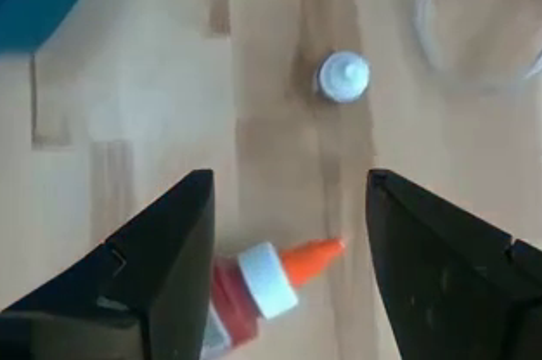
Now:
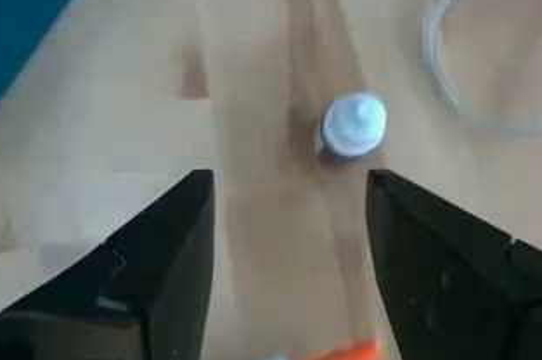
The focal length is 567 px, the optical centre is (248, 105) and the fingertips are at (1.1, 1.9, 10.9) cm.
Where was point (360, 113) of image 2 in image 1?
[348, 71]
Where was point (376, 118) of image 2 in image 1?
[361, 76]
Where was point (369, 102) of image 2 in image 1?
[357, 63]
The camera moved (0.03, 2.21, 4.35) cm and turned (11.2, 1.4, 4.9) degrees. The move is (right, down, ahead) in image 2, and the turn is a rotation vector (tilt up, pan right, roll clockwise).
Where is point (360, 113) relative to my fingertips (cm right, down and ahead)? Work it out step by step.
In image 1: (348, 71)
Lens distortion: small
Corrected for the turn = (348, 71) rotated by (-11.2, -1.4, -4.9) degrees = (336, 174)
Disparity in y = 174 - 113 = 61 px
Pixels from centre = 174 - 105 = 69 px
Depth = (focal length · move down - pixels from centre · move ahead) / disparity = (567 · 2.21 - 69 · 4.35) / 61 = (1253.07 - 300.15) / 61 = 952.92 / 61 = 15.6 cm
Right of the camera = (x - centre x) · depth / focal length = (360 - 248) · 15.6 / 567 = 3.1 cm
Down from the camera = (y - centre y) · depth / focal length = (113 - 105) · 15.6 / 567 = 0.2 cm
From the fingertips = (right, down, depth) - fingertips = (3.1, 0.2, 15.6) - (1.1, 1.9, 10.9) = (2.0, -1.7, 4.7) cm
Between the fingers? no
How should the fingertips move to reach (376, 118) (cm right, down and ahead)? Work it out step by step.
In image 1: (361, 76)
Lens distortion: small
Corrected for the turn = (361, 76) rotated by (-11.2, -1.4, -4.9) degrees = (349, 178)
Disparity in y = 178 - 118 = 60 px
Pixels from centre = 178 - 105 = 73 px
Depth = (focal length · move down - pixels from centre · move ahead) / disparity = (567 · 2.21 - 73 · 4.35) / 60 = (1253.07 - 317.55) / 60 = 935.52 / 60 = 15.6 cm
Right of the camera = (x - centre x) · depth / focal length = (376 - 248) · 15.6 / 567 = 3.5 cm
Down from the camera = (y - centre y) · depth / focal length = (118 - 105) · 15.6 / 567 = 0.4 cm
From the fingertips = (right, down, depth) - fingertips = (3.5, 0.4, 15.6) - (1.1, 1.9, 10.9) = (2.4, -1.5, 4.7) cm
Between the fingers? no
